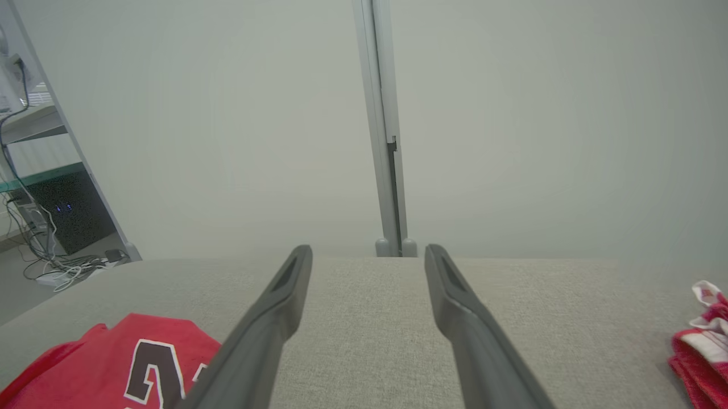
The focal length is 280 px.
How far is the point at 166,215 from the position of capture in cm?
94.2

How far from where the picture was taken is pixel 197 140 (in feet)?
2.599

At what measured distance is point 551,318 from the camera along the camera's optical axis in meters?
0.267

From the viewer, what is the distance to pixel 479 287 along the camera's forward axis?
1.078ft

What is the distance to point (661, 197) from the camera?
0.545 m

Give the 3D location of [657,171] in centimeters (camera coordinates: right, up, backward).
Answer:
(58.7, 10.8, -52.8)

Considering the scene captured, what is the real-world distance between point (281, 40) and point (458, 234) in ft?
2.019

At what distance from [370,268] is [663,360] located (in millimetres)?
304

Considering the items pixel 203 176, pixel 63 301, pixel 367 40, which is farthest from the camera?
pixel 203 176

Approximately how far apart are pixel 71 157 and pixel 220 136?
1.685 metres

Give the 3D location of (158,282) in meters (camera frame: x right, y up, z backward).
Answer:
(-0.334, -0.094, -0.455)

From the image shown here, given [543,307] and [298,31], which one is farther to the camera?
[298,31]

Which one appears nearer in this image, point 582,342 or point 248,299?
point 582,342

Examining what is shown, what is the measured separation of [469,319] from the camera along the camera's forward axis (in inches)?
2.92

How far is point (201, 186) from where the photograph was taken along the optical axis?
85.4 cm

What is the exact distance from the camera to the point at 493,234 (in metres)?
0.674

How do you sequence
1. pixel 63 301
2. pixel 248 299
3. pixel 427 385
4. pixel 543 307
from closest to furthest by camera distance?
pixel 427 385
pixel 543 307
pixel 248 299
pixel 63 301

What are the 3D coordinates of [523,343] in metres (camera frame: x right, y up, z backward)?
(0.142, -0.104, -0.243)

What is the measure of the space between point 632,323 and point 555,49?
497 millimetres

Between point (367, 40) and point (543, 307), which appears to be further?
point (367, 40)

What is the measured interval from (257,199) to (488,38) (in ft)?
2.234

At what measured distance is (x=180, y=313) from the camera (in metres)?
0.354

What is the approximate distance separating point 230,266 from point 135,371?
0.278 metres
